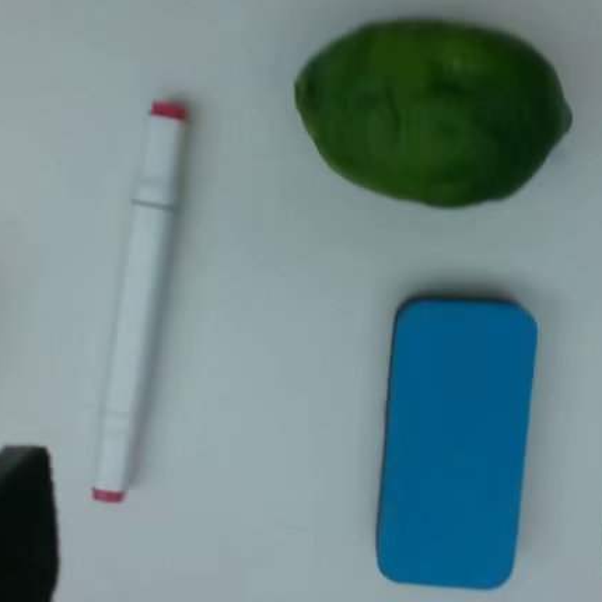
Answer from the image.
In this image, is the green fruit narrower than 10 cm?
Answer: yep
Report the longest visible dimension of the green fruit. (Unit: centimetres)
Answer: Based on the photo, the length of the green fruit is estimated at 8.6 cm.
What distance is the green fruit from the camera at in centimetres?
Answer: In this image, the depth of the green fruit is roughly 25.0 cm.
